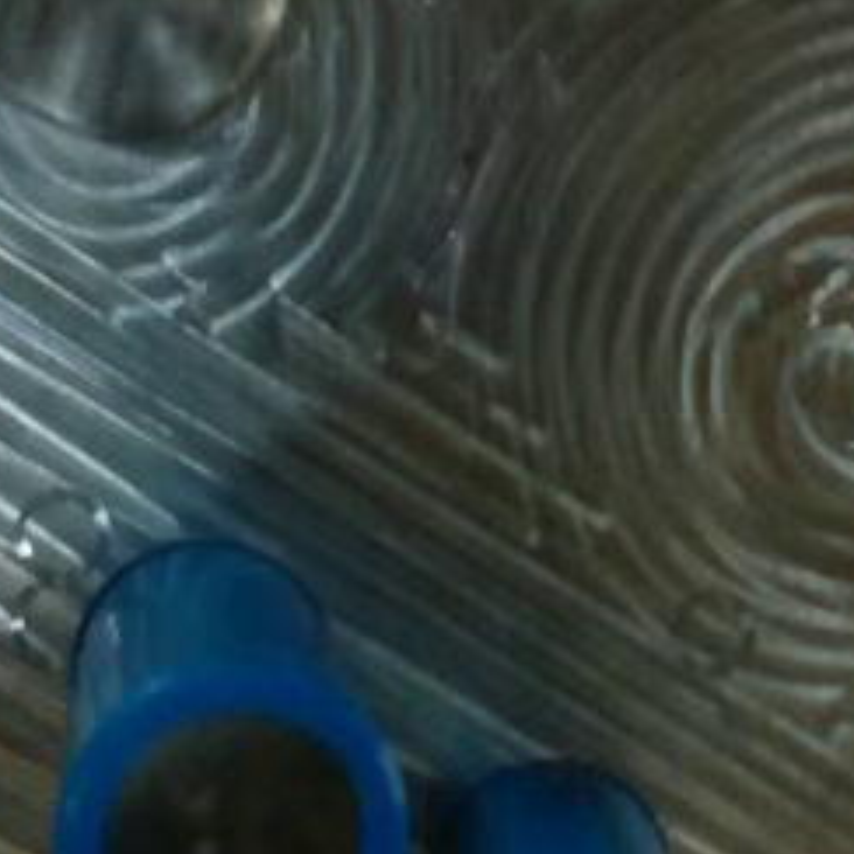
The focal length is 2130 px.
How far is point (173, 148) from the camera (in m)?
0.144
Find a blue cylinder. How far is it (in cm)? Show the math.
Location: (229, 824)
Opposite edges: (68, 770), (397, 770)
Span in the image = 397 - 68 = 329 px
True span ≈ 1.7 cm
Distance = focal length * true span / span in the image = 2130 * 1.7 / 329 = 11.0 cm
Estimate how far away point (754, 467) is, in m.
0.156
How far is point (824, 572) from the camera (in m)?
0.159
